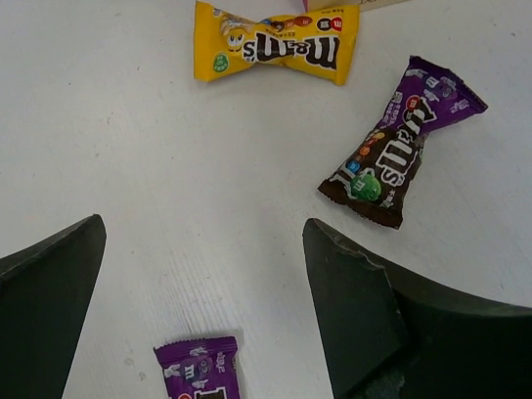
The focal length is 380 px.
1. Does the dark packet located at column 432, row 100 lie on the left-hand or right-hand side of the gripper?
Should be right.
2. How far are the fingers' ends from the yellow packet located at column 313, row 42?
The gap is 218 millimetres.
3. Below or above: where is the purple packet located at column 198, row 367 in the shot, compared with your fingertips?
The purple packet located at column 198, row 367 appears below the fingertips in the shot.
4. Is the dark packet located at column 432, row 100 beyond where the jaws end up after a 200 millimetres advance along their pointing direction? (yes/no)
No
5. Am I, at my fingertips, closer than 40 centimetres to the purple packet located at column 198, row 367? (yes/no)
Yes
